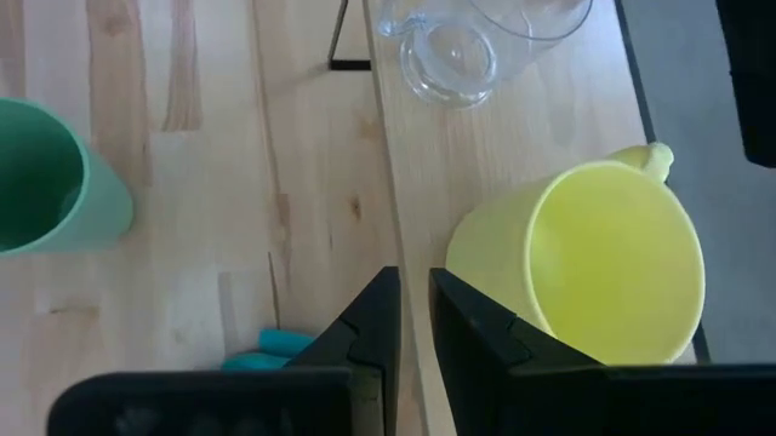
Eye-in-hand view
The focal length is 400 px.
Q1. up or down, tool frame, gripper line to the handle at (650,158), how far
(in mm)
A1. In tool coordinates, the vertical delta from the gripper's pointing axis to the handle at (650,158) is 19 mm up.

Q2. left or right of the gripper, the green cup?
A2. The lateral correction needed for the green cup is to the left.

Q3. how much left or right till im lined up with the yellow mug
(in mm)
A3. Relative to the jaws, the side-to-side position of the yellow mug is 88 mm right.

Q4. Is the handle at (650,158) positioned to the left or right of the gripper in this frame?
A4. Relative to the end effector, the handle at (650,158) falls on the right.

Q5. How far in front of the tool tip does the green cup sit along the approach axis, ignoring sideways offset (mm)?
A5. The forward distance from the fingertips along the gripper's pointing direction to the green cup is 177 mm.

